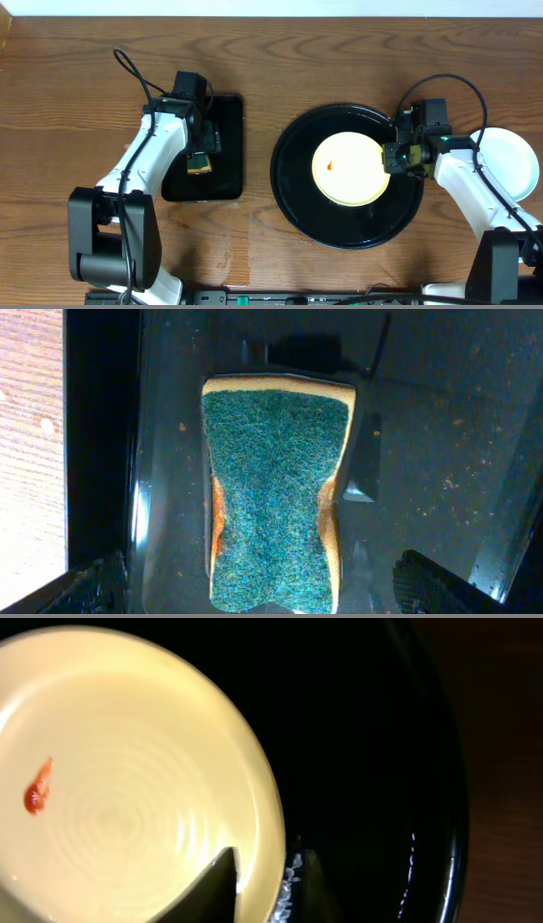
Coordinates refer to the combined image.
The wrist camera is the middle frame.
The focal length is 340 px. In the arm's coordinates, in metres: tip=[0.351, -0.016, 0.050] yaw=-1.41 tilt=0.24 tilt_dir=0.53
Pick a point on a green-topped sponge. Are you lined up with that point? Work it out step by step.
Green-topped sponge: pixel (273, 500)
Going straight down, the gripper lands at: (264, 522)
Error right in the image ≈ 0.003 m
Error up in the image ≈ 0.009 m
Image right, in the arm's axes = (cos(yaw), sin(yaw)) = (cos(-1.41), sin(-1.41)) = (0.160, -0.987)
Image up, in the arm's axes = (-sin(yaw), cos(yaw)) = (0.987, 0.160)
Move = error right · image right + error up · image up = 0.003 · (0.160, -0.987) + 0.009 · (0.987, 0.160) = (0.009, -0.002) m
Goal = tip + move = (0.351, -0.016) + (0.009, -0.002) = (0.360, -0.018) m
Length of the move = √(0.009² + (-0.002)²) = 0.009 m
Lined up (within 0.02 m)? 0.009 < 0.02, so yes
